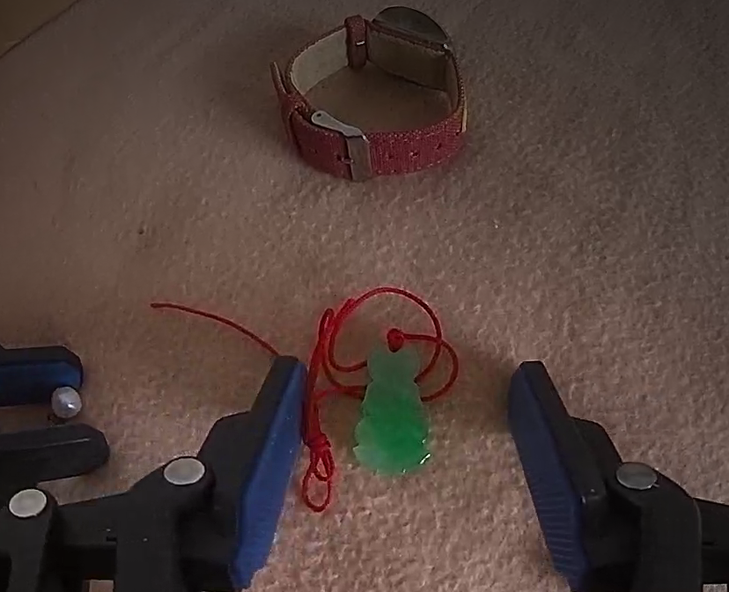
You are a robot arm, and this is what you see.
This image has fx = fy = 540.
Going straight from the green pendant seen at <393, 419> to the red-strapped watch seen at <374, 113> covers four inches.
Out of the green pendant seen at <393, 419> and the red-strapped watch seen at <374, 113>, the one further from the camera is the red-strapped watch.
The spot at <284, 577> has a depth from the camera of four inches.
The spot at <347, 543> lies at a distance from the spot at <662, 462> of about three inches.
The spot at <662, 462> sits four inches from the camera.
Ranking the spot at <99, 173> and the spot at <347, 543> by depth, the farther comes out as the spot at <99, 173>.
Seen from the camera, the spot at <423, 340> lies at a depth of five inches.
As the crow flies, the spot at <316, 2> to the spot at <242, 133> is three inches.
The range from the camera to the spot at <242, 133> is seven inches.
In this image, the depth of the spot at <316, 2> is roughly eight inches.
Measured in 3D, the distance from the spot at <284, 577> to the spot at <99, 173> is five inches.
